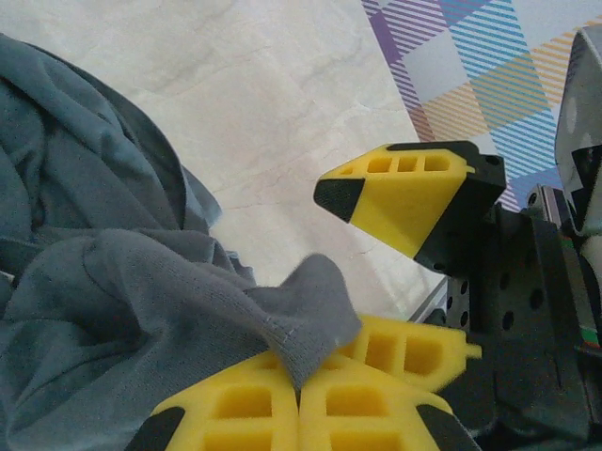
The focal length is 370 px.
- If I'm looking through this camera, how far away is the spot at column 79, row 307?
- 185 millimetres
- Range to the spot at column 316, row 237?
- 418 millimetres
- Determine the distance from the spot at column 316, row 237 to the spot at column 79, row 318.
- 269 millimetres
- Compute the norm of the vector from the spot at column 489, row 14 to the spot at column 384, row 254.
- 383 millimetres
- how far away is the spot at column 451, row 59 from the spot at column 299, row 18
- 271 millimetres
